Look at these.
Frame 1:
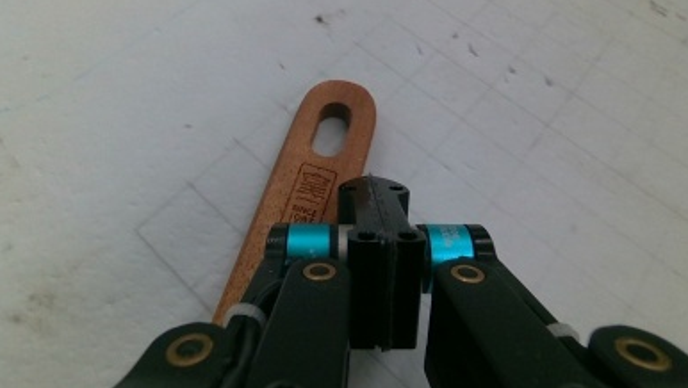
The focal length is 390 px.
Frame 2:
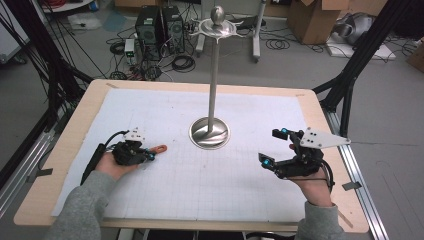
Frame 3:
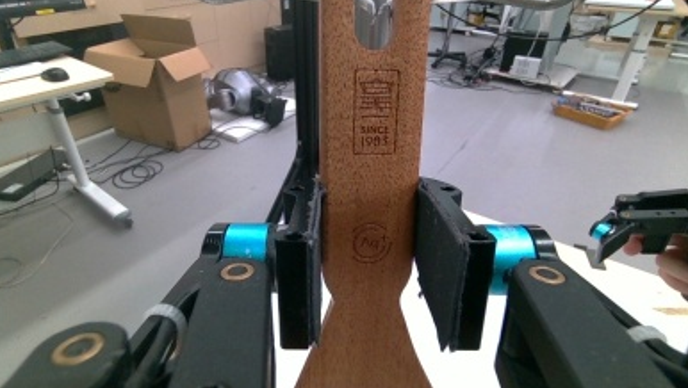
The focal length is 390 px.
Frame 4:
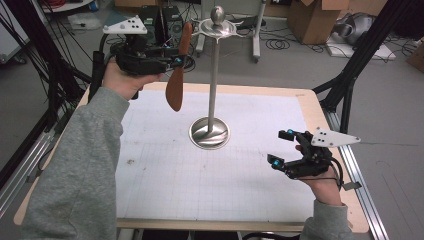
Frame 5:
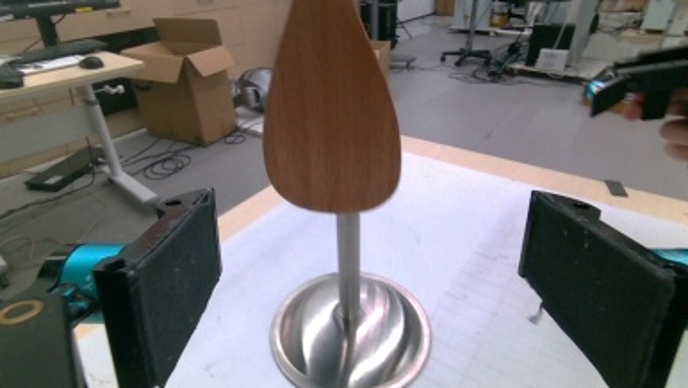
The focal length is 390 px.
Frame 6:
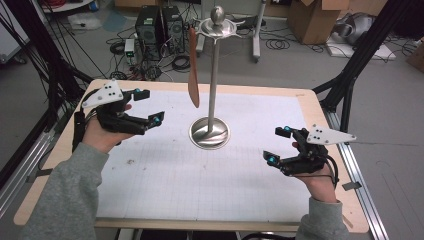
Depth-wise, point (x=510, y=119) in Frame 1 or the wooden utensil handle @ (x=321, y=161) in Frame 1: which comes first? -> The wooden utensil handle @ (x=321, y=161) in Frame 1.
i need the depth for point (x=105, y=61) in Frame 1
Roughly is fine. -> Roughly 124 millimetres.
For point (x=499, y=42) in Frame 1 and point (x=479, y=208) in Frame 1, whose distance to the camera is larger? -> Point (x=499, y=42) in Frame 1.
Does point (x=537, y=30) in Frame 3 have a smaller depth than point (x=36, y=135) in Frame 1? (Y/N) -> N.
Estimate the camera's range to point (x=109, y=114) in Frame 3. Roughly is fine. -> Roughly 2230 millimetres.
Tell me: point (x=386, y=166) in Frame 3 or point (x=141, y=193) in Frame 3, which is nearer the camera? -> Point (x=386, y=166) in Frame 3.
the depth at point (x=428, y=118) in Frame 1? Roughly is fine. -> Roughly 129 millimetres.
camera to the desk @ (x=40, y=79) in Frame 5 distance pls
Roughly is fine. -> Roughly 1208 millimetres.
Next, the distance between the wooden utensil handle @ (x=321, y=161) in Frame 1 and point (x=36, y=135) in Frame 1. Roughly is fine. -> Roughly 85 millimetres.
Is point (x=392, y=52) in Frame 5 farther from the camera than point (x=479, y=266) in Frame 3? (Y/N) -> Y.
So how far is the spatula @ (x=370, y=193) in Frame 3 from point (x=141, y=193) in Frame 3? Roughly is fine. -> Roughly 1973 millimetres.
